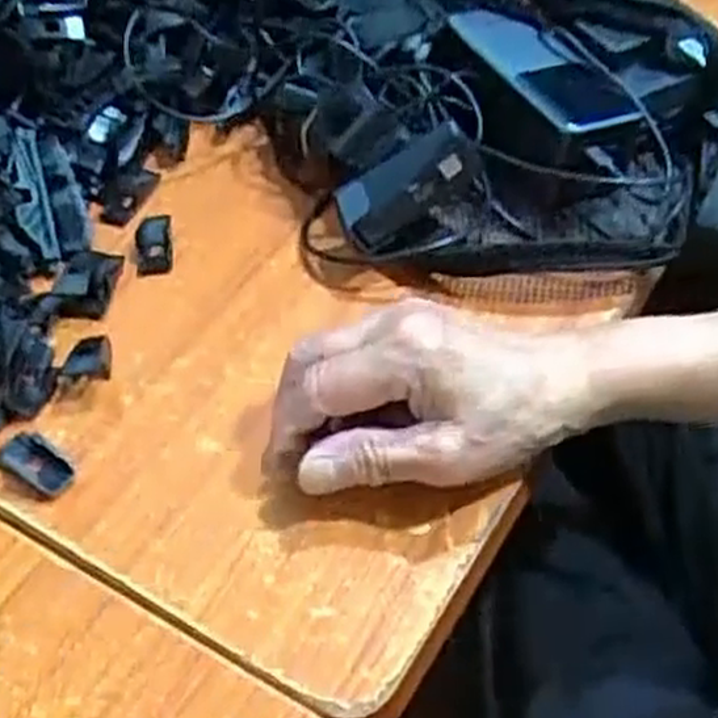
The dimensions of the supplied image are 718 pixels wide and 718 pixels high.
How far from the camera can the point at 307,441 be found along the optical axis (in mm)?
410

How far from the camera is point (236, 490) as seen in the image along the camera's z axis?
17.13 inches

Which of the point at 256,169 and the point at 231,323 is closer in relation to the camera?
the point at 231,323

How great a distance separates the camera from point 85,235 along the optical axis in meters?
0.545

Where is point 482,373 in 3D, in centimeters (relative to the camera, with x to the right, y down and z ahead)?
(4.9, 0.5, 38.8)

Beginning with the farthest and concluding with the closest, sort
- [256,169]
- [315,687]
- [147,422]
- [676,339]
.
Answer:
[256,169] > [147,422] > [676,339] > [315,687]

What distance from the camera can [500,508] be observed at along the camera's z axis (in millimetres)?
412

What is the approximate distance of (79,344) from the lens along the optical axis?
1.606 feet

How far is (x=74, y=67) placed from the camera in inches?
23.30

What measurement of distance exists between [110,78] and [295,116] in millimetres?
130

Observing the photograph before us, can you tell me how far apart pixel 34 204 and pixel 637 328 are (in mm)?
320

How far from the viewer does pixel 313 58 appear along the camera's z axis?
1.771ft

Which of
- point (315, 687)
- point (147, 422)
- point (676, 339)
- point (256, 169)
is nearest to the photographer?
point (315, 687)

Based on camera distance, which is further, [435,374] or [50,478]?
[50,478]

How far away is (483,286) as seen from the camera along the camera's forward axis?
1.602 feet

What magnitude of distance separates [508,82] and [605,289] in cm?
12.2

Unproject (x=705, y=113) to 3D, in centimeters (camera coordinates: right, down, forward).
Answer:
(19.6, -13.9, 54.0)

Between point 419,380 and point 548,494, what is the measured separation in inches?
6.99

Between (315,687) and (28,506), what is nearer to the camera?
(315,687)

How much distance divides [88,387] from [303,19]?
10.92 inches

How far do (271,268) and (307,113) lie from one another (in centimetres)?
9.4

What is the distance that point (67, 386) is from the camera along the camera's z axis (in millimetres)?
474

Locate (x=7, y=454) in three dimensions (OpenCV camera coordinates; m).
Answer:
(-0.158, 0.043, 0.449)
